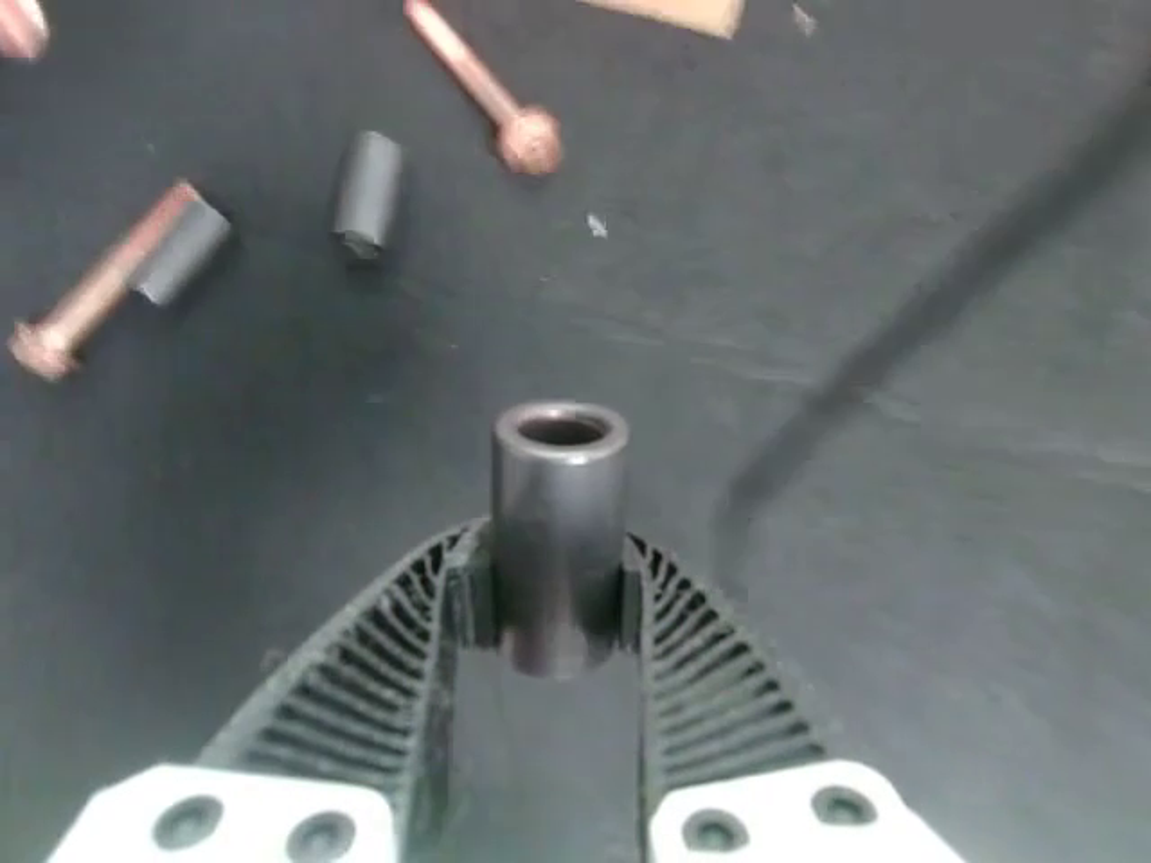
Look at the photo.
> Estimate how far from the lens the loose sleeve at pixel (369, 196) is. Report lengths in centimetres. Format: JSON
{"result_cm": 26}
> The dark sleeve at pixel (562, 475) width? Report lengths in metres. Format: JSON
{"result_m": 0.02}
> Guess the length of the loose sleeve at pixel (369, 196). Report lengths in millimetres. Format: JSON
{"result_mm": 40}
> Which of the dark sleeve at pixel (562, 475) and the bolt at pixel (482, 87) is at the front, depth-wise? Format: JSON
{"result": "dark sleeve"}
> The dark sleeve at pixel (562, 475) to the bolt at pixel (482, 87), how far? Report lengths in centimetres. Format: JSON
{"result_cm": 20}
